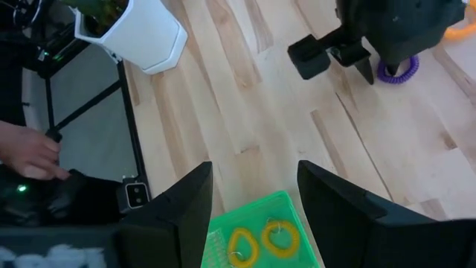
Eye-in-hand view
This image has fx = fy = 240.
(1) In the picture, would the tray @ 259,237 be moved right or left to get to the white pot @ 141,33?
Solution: left
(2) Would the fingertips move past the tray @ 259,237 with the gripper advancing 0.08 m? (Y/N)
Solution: N
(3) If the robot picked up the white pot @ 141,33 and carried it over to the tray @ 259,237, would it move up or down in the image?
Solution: down
